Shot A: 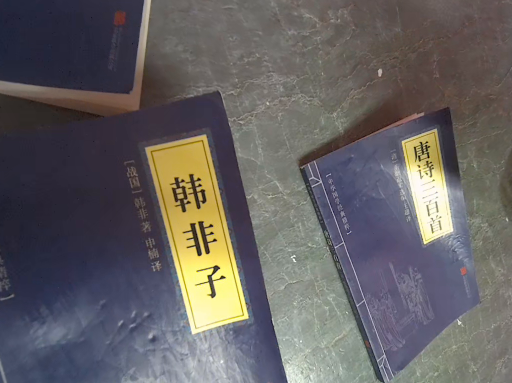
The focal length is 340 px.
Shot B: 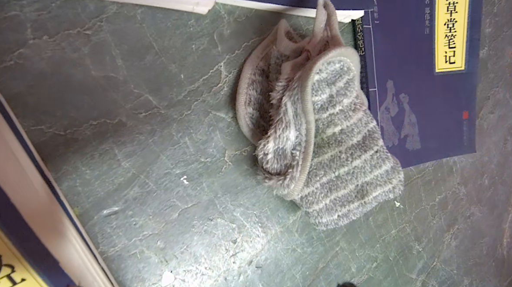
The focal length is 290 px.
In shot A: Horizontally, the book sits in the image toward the right.
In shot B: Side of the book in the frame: right.
